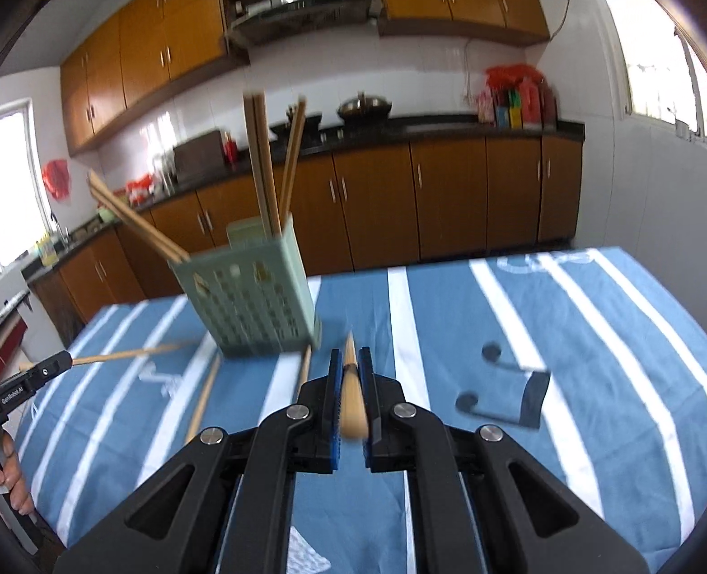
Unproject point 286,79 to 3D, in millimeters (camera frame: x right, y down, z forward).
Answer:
(-440, -1374, 1434)

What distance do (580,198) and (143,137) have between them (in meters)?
3.24

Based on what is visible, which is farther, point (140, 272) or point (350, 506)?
point (140, 272)

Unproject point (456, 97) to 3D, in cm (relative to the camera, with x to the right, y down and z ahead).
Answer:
(71.3, -130.6, 150.0)

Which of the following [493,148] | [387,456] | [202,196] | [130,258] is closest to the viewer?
[387,456]

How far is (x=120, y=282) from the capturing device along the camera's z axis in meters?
1.39

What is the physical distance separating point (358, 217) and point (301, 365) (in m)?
1.21

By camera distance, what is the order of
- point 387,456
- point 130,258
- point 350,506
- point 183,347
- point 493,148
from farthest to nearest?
point 130,258 > point 493,148 > point 183,347 > point 350,506 > point 387,456

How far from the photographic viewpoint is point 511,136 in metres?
1.15

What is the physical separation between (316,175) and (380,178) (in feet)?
1.04

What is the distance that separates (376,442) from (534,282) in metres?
0.38

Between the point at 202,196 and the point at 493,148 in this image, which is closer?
the point at 493,148

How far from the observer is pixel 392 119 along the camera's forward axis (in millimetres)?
1607

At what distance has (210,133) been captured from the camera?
1.55 metres

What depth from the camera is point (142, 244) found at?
4.649ft

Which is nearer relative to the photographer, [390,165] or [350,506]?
[350,506]

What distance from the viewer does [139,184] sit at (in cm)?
160.8

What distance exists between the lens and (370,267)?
1582mm

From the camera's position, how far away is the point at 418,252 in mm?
1538

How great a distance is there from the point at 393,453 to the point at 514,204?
1.67 meters

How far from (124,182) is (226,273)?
2528mm

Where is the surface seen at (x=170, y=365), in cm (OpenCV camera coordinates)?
(-25.6, 11.0, 31.8)

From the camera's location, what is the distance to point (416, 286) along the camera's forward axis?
1.269 ft
